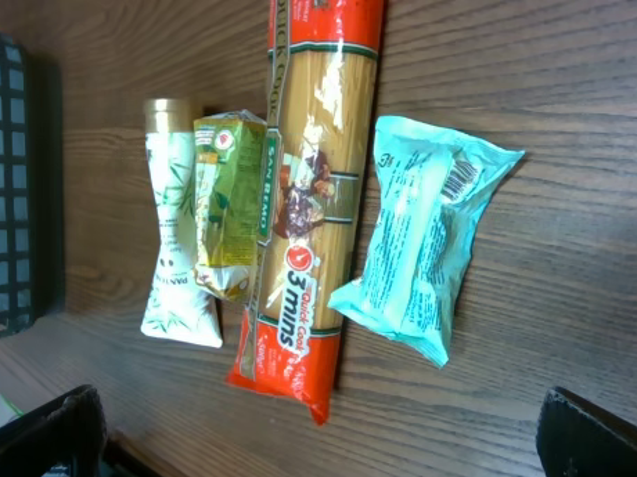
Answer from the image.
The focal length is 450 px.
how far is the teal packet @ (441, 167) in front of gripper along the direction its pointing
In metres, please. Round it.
About 0.17 m
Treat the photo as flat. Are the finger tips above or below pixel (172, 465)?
Above
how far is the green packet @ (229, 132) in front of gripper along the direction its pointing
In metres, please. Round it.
About 0.25 m
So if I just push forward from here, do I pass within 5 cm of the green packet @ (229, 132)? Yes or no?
No
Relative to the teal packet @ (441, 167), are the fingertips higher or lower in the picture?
Lower
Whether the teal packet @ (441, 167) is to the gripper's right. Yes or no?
Yes
